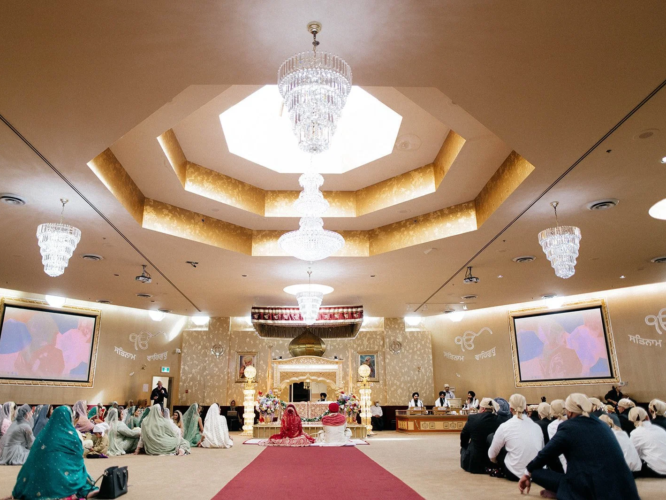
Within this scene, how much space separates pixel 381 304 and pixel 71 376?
10.4 metres

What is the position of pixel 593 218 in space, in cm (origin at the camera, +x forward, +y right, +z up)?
(862, 467, 57)

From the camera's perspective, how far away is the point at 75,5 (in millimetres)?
3922

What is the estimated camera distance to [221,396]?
17960 millimetres

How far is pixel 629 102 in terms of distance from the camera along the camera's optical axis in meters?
5.36

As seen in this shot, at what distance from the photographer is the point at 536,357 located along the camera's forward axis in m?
16.3

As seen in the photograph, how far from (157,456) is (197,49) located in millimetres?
7908

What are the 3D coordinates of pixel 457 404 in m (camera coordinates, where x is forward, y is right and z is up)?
(16.90, 4.41, -5.48)

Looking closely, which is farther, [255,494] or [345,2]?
[255,494]

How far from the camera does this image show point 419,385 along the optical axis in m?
18.7

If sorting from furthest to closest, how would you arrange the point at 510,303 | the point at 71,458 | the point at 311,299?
the point at 510,303 → the point at 311,299 → the point at 71,458

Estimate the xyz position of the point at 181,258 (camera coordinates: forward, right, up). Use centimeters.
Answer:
(1074, -348, -19)

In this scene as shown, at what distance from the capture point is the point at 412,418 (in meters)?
16.0

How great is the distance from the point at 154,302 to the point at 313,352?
5.76 m

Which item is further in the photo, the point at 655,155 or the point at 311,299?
the point at 311,299

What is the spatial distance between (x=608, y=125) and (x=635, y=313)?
10938mm

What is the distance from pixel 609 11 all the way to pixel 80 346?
16409mm

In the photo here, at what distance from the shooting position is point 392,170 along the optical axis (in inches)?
358

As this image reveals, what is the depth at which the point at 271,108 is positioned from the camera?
28.1ft

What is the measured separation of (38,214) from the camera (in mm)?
8095

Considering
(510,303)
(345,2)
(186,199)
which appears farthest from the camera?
(510,303)

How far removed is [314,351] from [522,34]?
13.8m

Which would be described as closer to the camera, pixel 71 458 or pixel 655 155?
pixel 71 458
